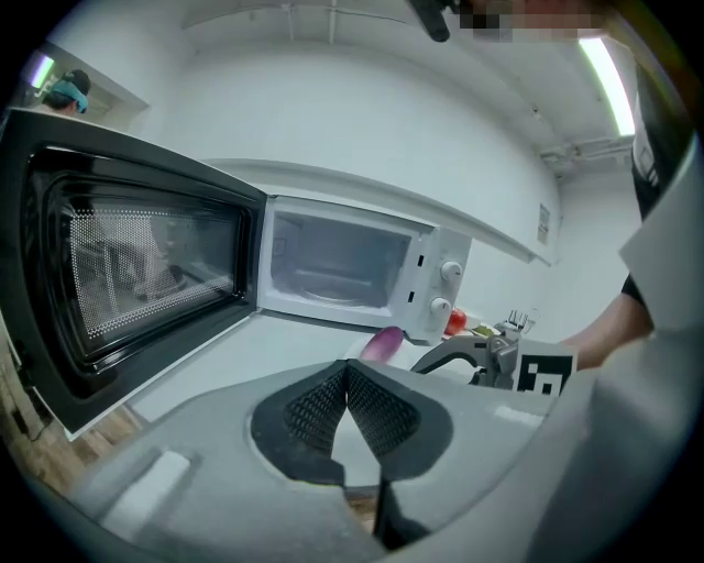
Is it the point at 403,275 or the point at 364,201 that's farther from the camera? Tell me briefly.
Looks like the point at 364,201.
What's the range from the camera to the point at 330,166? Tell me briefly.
The camera is 45.7 inches from the point at 330,166.
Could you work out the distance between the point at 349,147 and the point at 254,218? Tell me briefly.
About 51.4 inches.
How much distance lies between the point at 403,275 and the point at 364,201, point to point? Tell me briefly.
About 48.4 inches, straight-line.
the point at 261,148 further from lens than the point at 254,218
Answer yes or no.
Yes.
